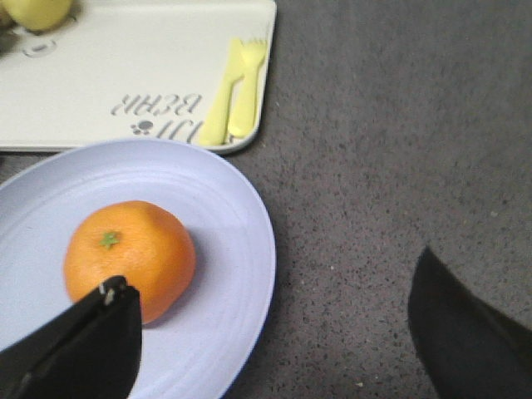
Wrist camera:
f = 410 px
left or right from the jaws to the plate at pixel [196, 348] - left
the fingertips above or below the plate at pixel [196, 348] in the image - above
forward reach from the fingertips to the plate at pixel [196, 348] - 10 cm
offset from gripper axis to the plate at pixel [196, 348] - left by 4 cm / down by 10 cm
